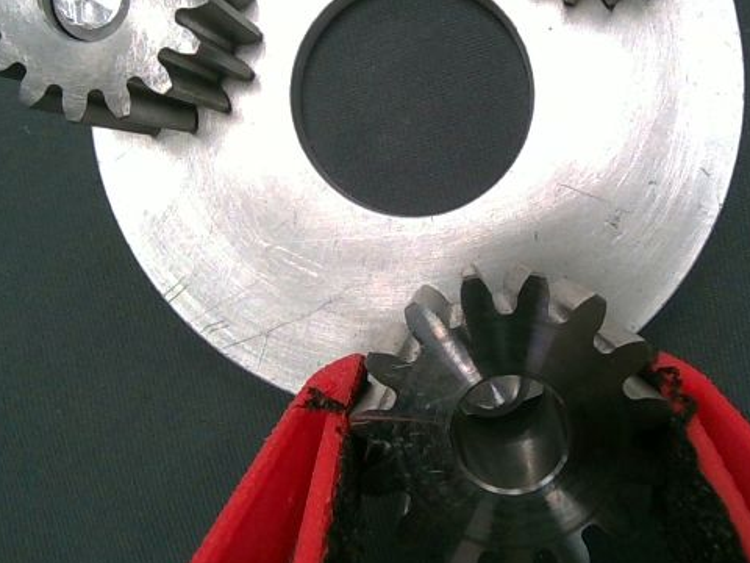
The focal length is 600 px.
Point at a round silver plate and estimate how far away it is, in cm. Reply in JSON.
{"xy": [294, 277], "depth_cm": 13.1}
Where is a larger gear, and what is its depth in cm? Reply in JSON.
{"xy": [521, 408], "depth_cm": 8.9}
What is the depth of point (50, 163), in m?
0.137
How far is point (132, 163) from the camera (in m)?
0.130
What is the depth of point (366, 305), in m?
0.131
